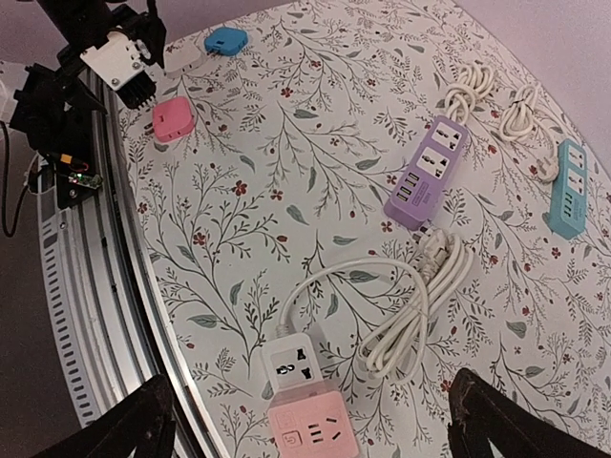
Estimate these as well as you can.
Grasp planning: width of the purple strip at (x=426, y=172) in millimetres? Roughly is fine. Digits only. 52
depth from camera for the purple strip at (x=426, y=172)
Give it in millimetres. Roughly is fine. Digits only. 356
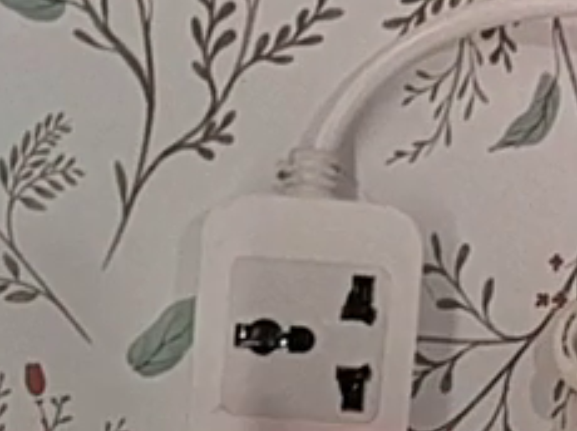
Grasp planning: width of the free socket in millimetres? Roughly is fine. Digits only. 32
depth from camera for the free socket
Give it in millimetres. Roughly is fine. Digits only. 183
